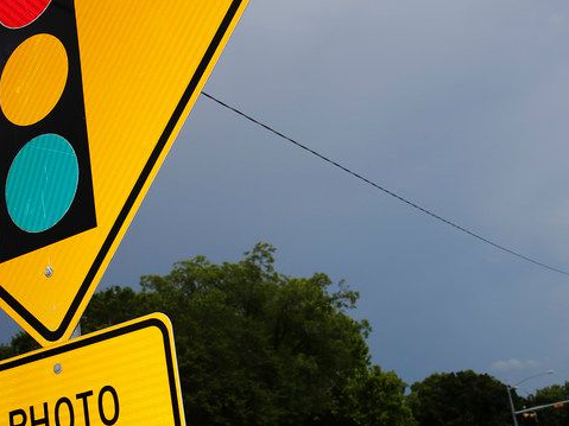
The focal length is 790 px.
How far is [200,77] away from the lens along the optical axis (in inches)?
72.9

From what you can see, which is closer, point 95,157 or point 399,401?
point 95,157

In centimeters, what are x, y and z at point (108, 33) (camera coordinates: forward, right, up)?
(200, -44, 45)

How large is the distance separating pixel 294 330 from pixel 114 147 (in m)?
47.3

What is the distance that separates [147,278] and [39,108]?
150ft

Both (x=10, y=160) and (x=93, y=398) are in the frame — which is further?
(x=10, y=160)

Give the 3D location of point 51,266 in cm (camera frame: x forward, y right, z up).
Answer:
(192, -57, -13)

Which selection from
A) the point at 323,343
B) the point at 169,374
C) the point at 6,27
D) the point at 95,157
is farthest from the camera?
the point at 323,343

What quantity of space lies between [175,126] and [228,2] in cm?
32

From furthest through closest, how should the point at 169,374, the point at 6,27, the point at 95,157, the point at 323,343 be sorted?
the point at 323,343 → the point at 6,27 → the point at 95,157 → the point at 169,374

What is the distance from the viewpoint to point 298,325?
48587mm

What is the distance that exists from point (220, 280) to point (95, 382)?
46.4 meters

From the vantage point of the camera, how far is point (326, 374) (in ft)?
158

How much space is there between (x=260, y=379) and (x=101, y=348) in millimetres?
41626

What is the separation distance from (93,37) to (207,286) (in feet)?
150

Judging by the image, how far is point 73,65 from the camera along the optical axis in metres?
2.04

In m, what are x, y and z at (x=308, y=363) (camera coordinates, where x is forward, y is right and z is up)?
(45.62, 1.37, -8.79)

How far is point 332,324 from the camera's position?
162 ft

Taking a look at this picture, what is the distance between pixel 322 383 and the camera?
1868 inches

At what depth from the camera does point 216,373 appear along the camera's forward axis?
130 feet

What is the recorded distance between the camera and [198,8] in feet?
6.26

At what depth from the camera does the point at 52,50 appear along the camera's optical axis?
2111 mm

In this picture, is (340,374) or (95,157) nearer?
(95,157)
